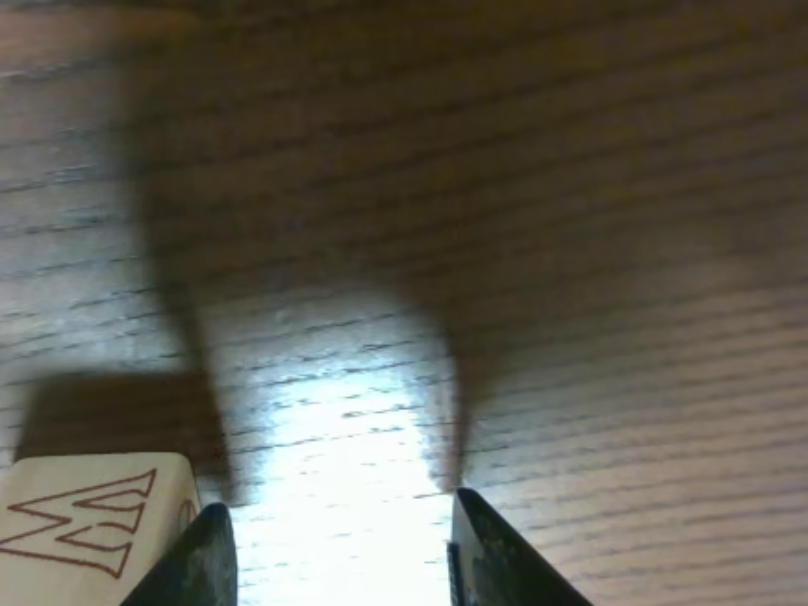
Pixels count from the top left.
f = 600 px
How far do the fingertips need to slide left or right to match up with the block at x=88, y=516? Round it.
3 cm to the left, roughly.

